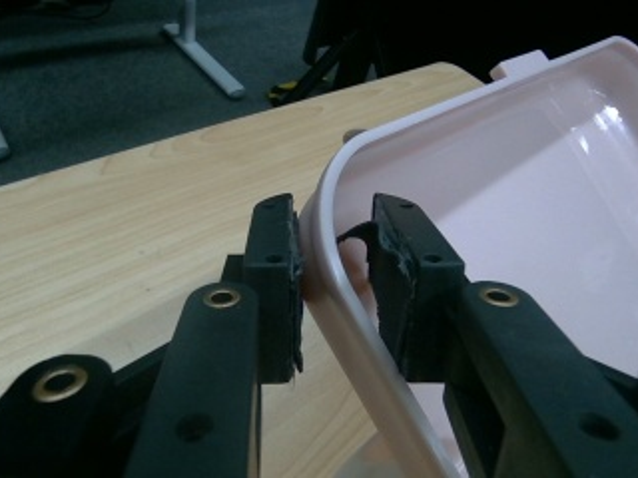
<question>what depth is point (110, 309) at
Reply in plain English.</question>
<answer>The depth is 0.8 feet.</answer>
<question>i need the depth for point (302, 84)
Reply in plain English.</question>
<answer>Roughly 4.7 feet.</answer>
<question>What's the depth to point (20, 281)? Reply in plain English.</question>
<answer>Looks like 0.8 feet.</answer>
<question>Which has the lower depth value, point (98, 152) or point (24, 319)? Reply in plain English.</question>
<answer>Point (24, 319) is in front.</answer>
